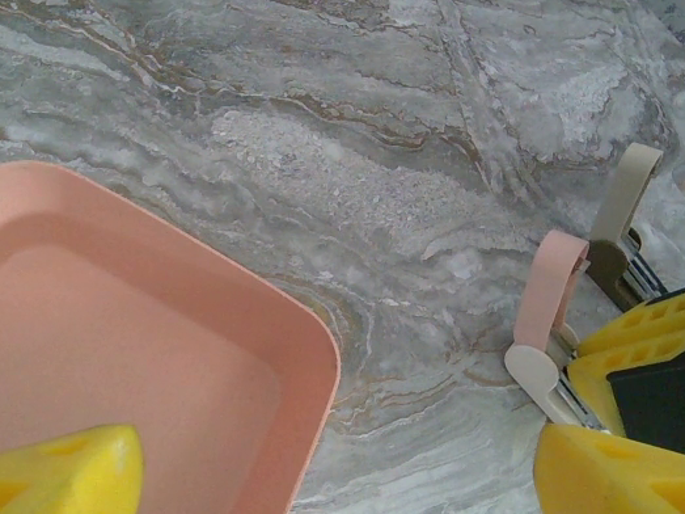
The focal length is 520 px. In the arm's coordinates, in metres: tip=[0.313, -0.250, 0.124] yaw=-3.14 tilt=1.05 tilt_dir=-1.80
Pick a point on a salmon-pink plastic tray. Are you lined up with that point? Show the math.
Salmon-pink plastic tray: pixel (67, 312)
Spot straight below the gripper: (227, 510)
Error right in the image ≈ -0.067 m
Error up in the image ≈ 0.063 m
Image right, in the arm's axes = (cos(yaw), sin(yaw)) = (cos(-3.14), sin(-3.14)) = (-1.000, -0.002)
Image up, in the arm's axes = (-sin(yaw), cos(yaw)) = (0.002, -1.000)
Move = error right * image right + error up * image up = -0.067 * (-1.000, -0.002) + 0.063 * (0.002, -1.000) = (0.067, -0.063) m
Target = tip + move = (0.313, -0.250) + (0.067, -0.063) = (0.380, -0.313) m
Length of the move = sqrt(0.067^2 + (-0.063)^2) = 0.092 m
Lined up (within 0.02 m)? 0.092 >= 0.02, so no
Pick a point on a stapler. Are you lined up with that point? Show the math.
Stapler: pixel (620, 269)
Spot straight below the gripper: (227, 510)
Error right in the image ≈ 0.210 m
Error up in the image ≈ 0.134 m
Image right, in the arm's axes = (cos(yaw), sin(yaw)) = (cos(-3.14), sin(-3.14)) = (-1.000, -0.002)
Image up, in the arm's axes = (-sin(yaw), cos(yaw)) = (0.002, -1.000)
Move = error right * image right + error up * image up = 0.210 * (-1.000, -0.002) + 0.134 * (0.002, -1.000) = (-0.210, -0.134) m
Target = tip + move = (0.313, -0.250) + (-0.210, -0.134) = (0.103, -0.384) m
Length of the move = sqrt((-0.210)^2 + (-0.134)^2) = 0.249 m
Lined up (within 0.02 m)? 0.249 >= 0.02, so no
